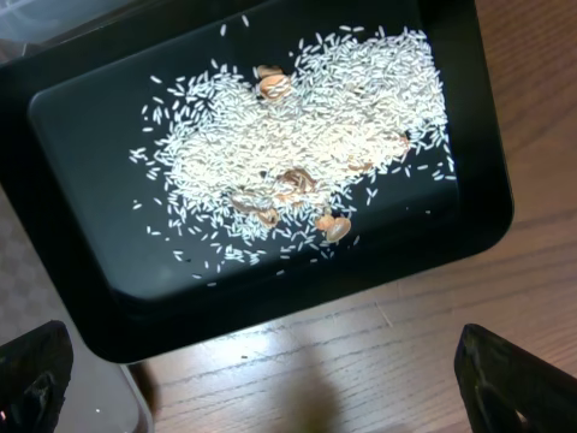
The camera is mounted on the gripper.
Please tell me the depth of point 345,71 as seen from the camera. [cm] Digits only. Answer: 24.1
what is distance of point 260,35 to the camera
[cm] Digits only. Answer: 23.3
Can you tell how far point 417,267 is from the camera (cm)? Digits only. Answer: 24.4
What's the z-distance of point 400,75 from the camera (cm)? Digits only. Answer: 24.3
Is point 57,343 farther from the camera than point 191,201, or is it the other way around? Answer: point 191,201
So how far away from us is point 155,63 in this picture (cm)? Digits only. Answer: 23.2
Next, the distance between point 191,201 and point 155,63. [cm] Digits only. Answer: 8.9
